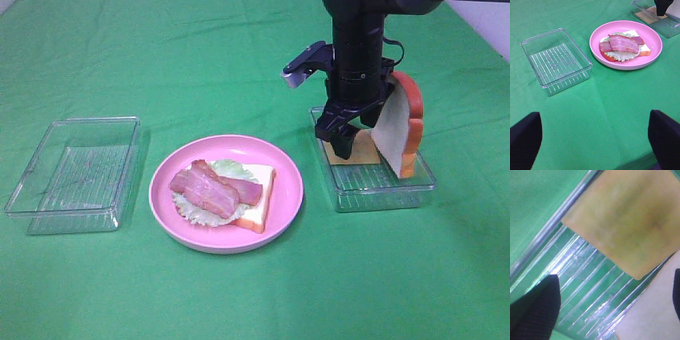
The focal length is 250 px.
[request] The gripper needs to line up with the yellow cheese square at 634,211; what side-to-side move does that take? In cm, please.
[reply] Right by 1.3 cm
[request] depth from camera for the yellow cheese square at 634,211
[a] 16.8 cm [b] 68.7 cm [c] 34.0 cm [d] 8.3 cm
[reply] [a]
